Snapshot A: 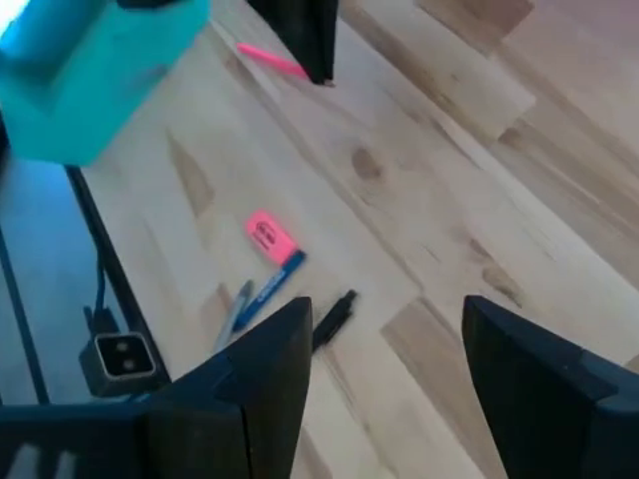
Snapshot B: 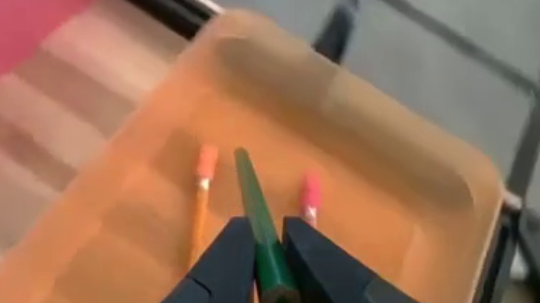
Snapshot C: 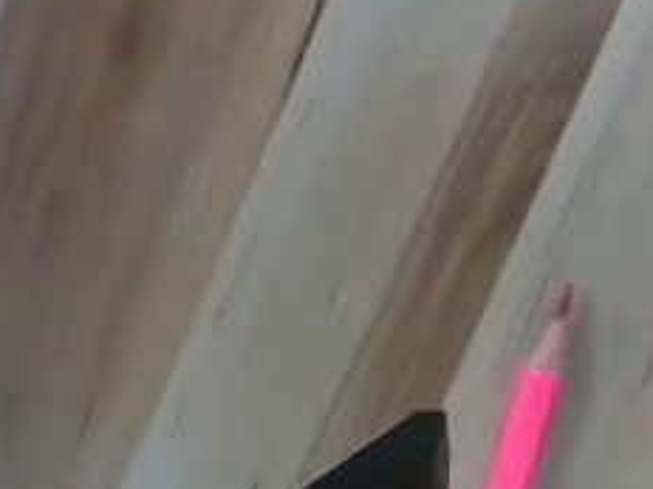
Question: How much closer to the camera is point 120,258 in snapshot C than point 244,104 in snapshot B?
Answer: 0.160 metres.

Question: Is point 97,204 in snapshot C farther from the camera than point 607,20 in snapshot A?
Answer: No.

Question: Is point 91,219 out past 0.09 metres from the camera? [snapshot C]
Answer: Yes.

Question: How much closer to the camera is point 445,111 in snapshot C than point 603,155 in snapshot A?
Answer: 0.079 metres.

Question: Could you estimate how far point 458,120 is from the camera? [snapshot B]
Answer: 1.629 metres.

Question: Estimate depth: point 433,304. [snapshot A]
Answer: 0.272 metres.

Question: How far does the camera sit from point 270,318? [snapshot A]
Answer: 0.091 metres.

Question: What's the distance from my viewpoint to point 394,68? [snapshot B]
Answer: 1.658 metres.

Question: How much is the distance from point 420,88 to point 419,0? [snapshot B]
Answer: 0.429 metres.

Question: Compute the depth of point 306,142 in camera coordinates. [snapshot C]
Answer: 0.158 metres.

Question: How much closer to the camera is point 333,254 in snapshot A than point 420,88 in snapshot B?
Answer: 1.330 metres.

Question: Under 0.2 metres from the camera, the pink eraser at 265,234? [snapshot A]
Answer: No.

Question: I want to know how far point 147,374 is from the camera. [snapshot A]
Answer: 0.364 metres.

